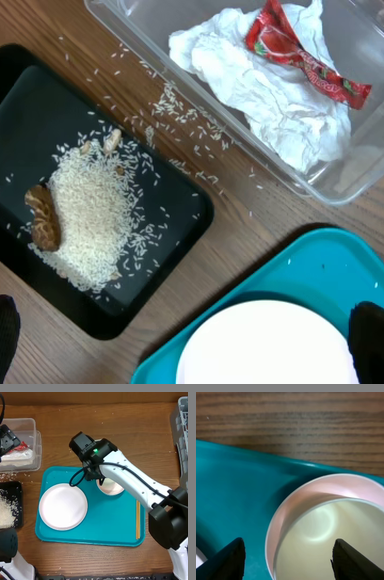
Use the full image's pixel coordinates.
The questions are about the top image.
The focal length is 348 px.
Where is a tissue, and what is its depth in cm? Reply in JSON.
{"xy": [270, 97], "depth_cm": 30.6}
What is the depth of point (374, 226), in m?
0.352
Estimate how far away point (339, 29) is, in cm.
34.4
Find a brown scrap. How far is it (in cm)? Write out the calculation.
Position in the image: (44, 214)
Endpoints: (37, 184), (50, 251)
Size in the image = sqrt((50 - 37)^2 + (251 - 184)^2) = 68 px
Physical size ≈ 7.2 cm
Distance = focal length * physical size / size in the image = 348 * 7.2 / 68 = 36.8 cm
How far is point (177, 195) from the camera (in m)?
0.365
